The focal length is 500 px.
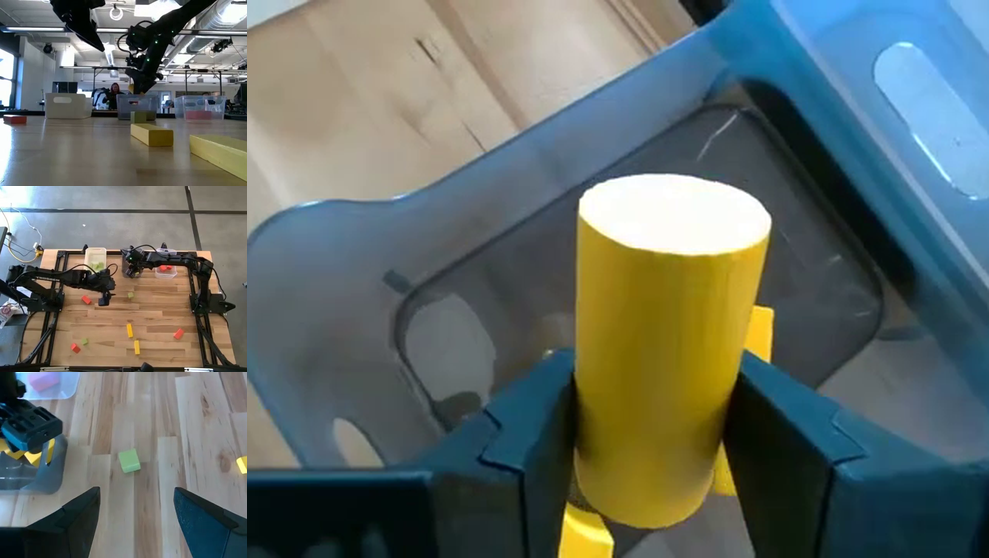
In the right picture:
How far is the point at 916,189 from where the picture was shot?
182mm

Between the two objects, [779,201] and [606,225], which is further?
[779,201]

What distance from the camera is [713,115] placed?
21.3 centimetres

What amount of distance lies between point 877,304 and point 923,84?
3.48 inches

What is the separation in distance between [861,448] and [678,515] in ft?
0.141

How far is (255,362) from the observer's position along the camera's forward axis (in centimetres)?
9.5

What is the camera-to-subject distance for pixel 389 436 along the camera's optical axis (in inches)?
6.65

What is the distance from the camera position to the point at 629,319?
7.5 cm

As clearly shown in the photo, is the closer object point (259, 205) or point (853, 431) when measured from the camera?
point (853, 431)

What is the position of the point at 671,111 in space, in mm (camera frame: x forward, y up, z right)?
(205, 68, 22)

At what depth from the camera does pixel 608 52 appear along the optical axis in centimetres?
21.3

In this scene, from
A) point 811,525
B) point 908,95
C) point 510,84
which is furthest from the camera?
point 510,84

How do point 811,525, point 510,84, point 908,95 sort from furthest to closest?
1. point 510,84
2. point 908,95
3. point 811,525

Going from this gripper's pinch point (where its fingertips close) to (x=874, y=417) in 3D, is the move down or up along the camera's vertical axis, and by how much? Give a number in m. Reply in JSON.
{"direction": "down", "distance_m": 0.037}

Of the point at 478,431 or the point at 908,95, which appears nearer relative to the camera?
the point at 478,431

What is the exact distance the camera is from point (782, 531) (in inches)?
2.92

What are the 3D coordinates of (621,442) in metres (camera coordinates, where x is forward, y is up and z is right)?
(0.086, -0.028, 0.001)

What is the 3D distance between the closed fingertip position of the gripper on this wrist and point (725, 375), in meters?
0.028

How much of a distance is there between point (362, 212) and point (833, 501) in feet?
0.365

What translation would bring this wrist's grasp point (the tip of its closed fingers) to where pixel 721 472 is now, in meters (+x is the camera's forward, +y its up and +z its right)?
(0.046, -0.041, 0.025)

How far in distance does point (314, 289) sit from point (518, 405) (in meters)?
0.071

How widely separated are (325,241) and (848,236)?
193 mm

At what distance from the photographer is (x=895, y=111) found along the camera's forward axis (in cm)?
17.2

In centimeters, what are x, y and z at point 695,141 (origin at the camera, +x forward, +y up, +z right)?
(21.0, 5.7, 3.2)

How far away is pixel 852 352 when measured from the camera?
0.674 feet

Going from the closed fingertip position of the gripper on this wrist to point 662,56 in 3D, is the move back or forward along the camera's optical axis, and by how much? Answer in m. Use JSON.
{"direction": "forward", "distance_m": 0.046}

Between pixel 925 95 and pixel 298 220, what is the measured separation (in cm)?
18.2
